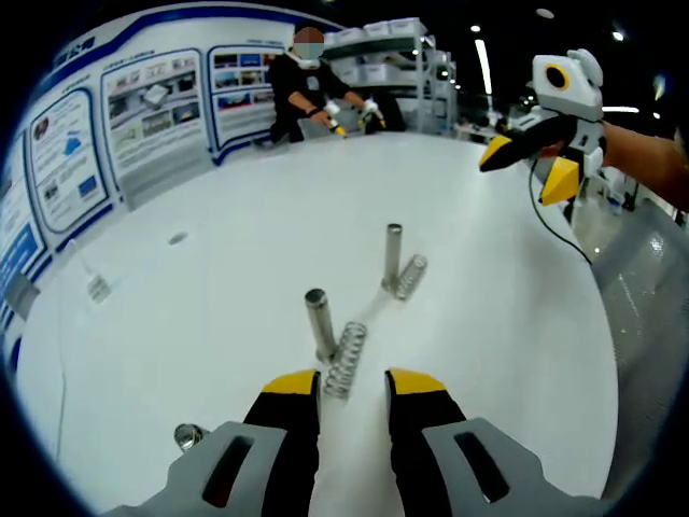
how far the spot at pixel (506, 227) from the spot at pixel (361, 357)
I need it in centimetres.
28.7

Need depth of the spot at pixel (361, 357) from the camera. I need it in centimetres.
14.6

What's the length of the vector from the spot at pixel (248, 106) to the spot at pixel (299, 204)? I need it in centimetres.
219.7

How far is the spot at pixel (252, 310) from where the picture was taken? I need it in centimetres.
18.2

